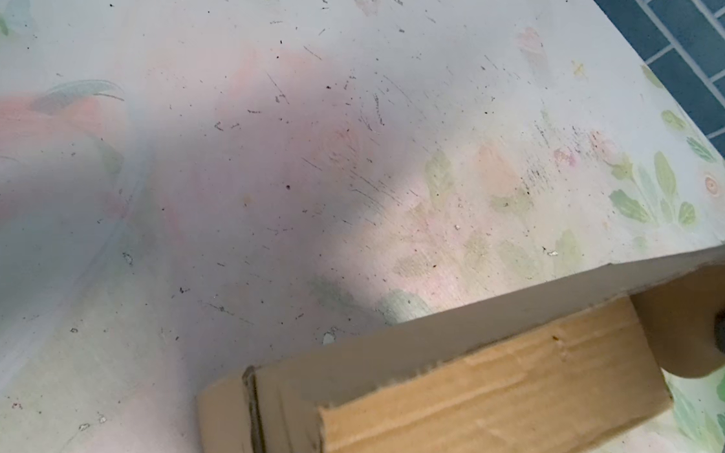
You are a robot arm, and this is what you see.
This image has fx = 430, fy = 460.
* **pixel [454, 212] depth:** 15 inches
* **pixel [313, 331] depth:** 11 inches
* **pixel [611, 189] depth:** 19 inches
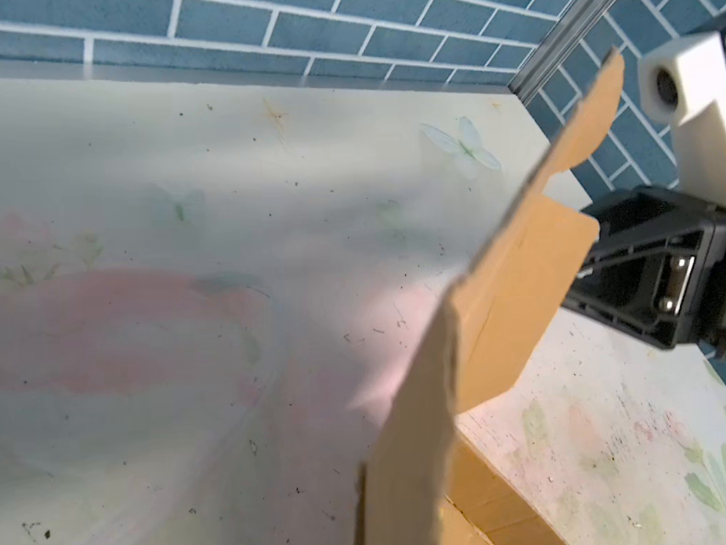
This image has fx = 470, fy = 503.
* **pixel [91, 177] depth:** 13 inches
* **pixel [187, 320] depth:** 12 inches
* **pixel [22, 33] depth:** 14 inches
